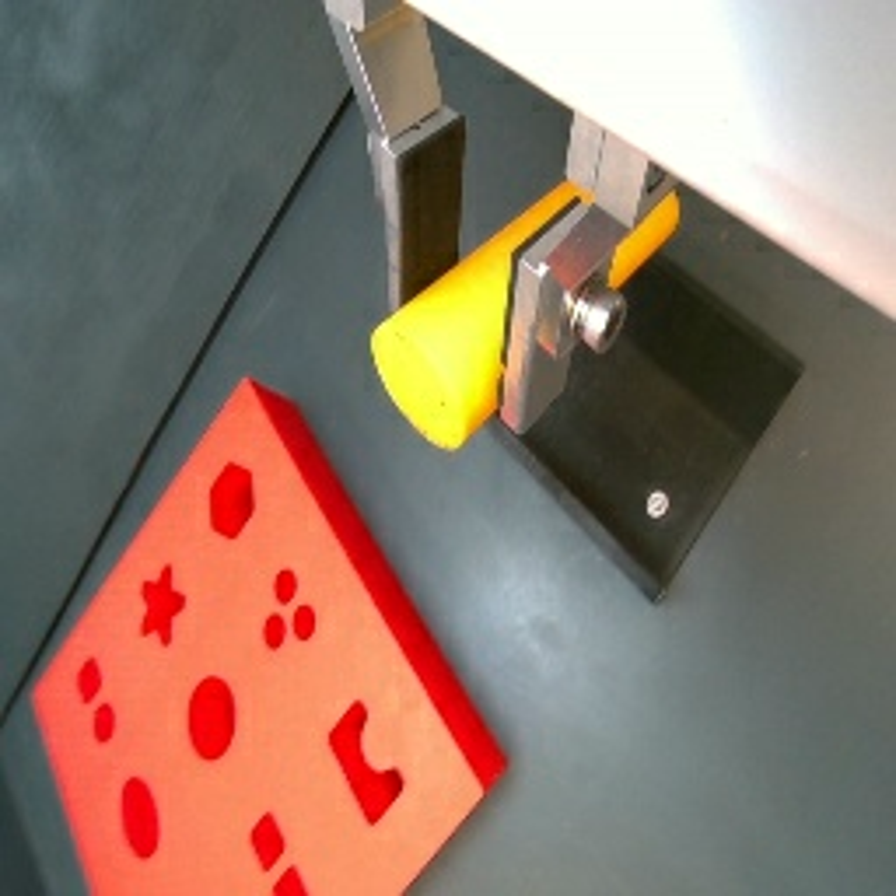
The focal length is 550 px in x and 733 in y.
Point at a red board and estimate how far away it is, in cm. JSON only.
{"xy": [250, 701], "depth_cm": 31.0}
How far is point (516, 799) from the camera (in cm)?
29.9
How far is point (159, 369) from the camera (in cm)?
41.3
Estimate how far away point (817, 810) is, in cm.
25.0
